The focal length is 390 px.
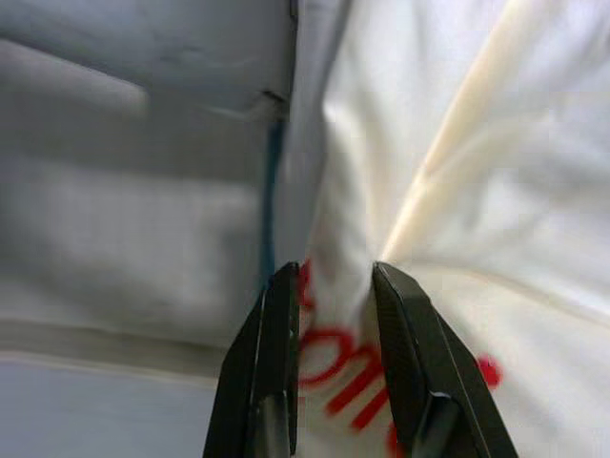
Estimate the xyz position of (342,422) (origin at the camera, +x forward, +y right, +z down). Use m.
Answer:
(0.107, 0.010, 0.054)

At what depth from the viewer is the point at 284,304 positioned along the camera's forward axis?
0.278ft

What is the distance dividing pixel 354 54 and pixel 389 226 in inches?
1.68

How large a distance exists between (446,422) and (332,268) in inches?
1.87

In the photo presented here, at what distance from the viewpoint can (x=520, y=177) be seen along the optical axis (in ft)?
0.356

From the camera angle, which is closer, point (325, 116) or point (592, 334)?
point (325, 116)

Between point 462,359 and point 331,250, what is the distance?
1.69 inches

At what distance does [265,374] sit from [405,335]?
3.0 centimetres

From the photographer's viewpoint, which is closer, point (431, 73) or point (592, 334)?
point (431, 73)

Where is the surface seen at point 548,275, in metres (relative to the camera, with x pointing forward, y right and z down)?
(0.113, 0.070, 0.015)

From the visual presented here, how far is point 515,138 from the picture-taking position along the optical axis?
0.104 m

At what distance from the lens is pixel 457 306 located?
0.352 feet

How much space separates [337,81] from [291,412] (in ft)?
0.225

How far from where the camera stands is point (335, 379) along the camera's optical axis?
0.107 m

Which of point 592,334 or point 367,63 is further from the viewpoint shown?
point 592,334

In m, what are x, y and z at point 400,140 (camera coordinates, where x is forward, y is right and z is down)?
(0.091, 0.022, -0.019)

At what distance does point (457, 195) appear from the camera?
0.344 feet

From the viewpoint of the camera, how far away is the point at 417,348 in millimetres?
76

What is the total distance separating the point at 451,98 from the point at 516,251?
0.049 m

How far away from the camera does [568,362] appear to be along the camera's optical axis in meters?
0.107

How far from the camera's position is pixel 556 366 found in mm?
106
